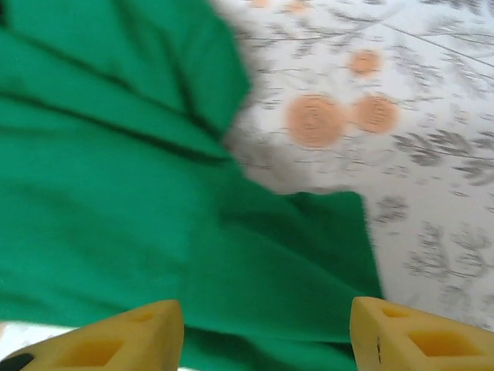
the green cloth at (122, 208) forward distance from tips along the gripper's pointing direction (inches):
3.4
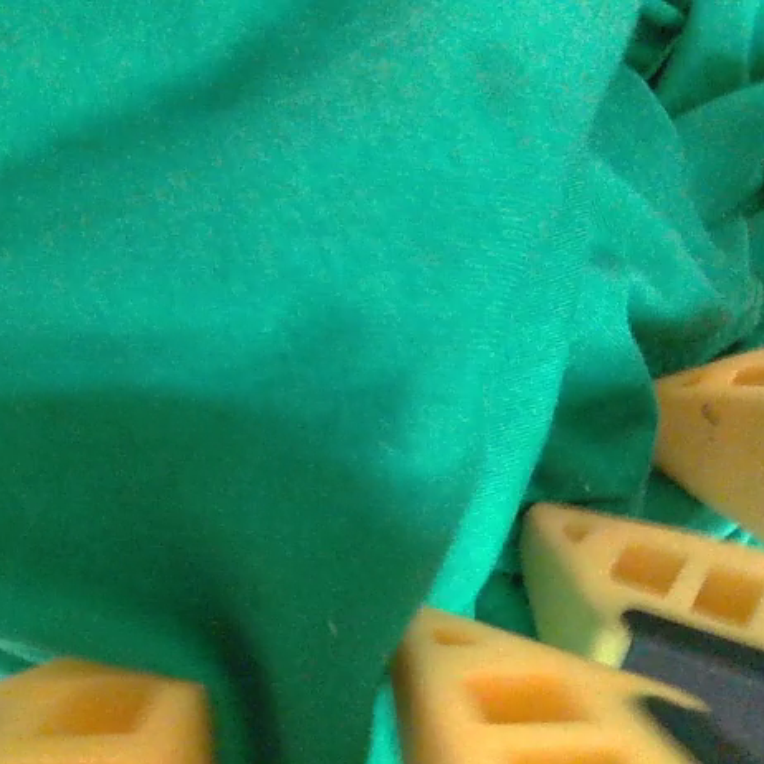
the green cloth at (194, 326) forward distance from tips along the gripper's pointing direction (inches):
0.6
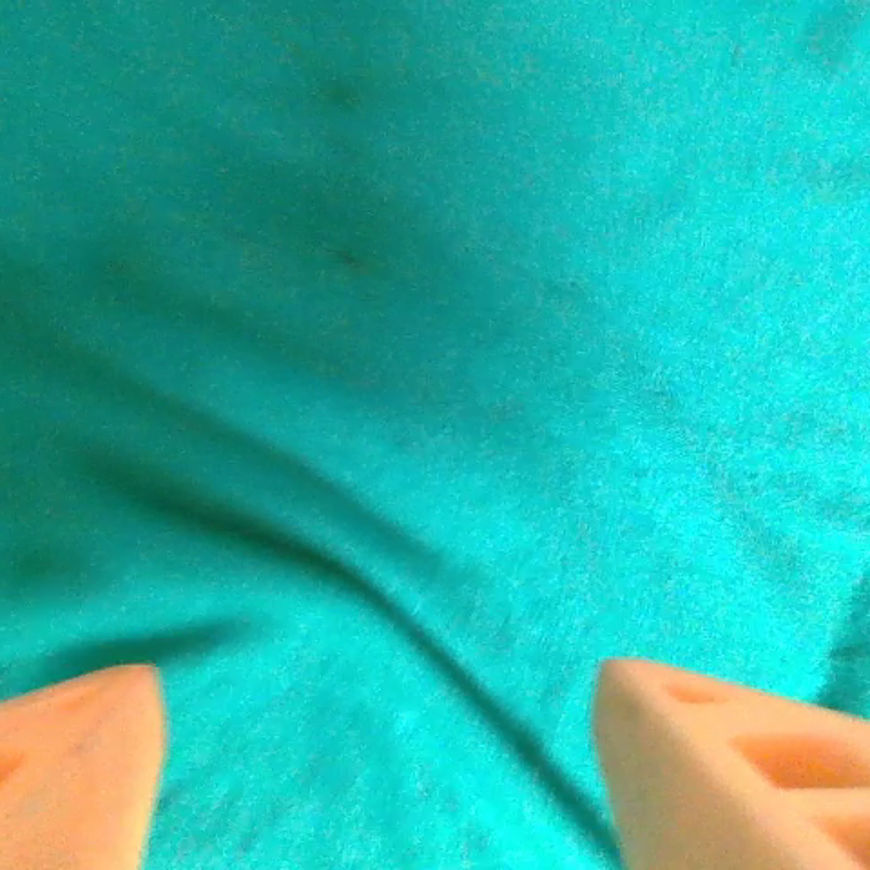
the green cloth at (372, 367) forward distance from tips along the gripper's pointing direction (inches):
2.2
